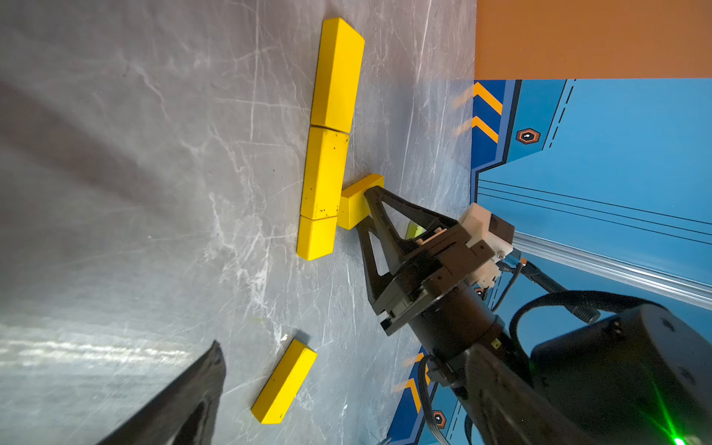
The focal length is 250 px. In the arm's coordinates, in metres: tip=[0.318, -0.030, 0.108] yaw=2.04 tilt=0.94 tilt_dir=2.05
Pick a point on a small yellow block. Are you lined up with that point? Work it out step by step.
Small yellow block: pixel (354, 210)
Going straight down, the gripper lands at: (218, 266)
Gap right in the image ≈ 0.115 m
Gap up in the image ≈ -0.005 m (measured in the arm's xy plane; from this camera angle, the point appears above the landing spot)
Image right, in the arm's axes = (cos(yaw), sin(yaw)) = (cos(2.04), sin(2.04)) = (-0.452, 0.892)
Image up, in the arm's axes = (-sin(yaw), cos(yaw)) = (-0.892, -0.452)
Move = gap right · image right + gap up · image up = 0.115 · (-0.452, 0.892) + (-0.005) · (-0.892, -0.452) = (-0.048, 0.105) m
New position = tip + move = (0.318, -0.030) + (-0.048, 0.105) = (0.270, 0.075) m
Distance to move = √((-0.048)² + 0.105²) = 0.115 m
Lined up (within 0.02 m)? 0.115 ≥ 0.02, so no
